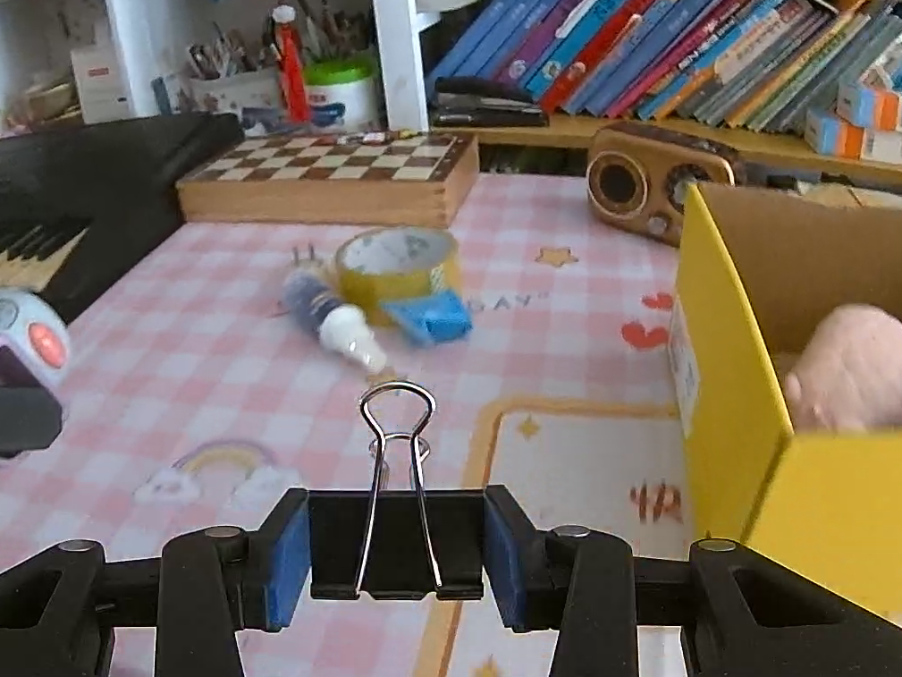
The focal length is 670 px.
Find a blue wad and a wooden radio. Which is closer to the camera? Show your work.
Blue wad: pixel (429, 321), depth: about 43.0 cm
Wooden radio: pixel (653, 180), depth: about 50.9 cm
Depths: 43.0 < 50.9
Closer to the camera: blue wad
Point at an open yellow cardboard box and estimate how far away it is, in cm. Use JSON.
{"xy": [872, 511], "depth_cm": 19.1}
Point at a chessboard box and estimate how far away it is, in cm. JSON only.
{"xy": [326, 175], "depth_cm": 60.6}
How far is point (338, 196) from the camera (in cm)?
60.0
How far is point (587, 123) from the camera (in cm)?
69.7
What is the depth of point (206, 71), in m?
0.88
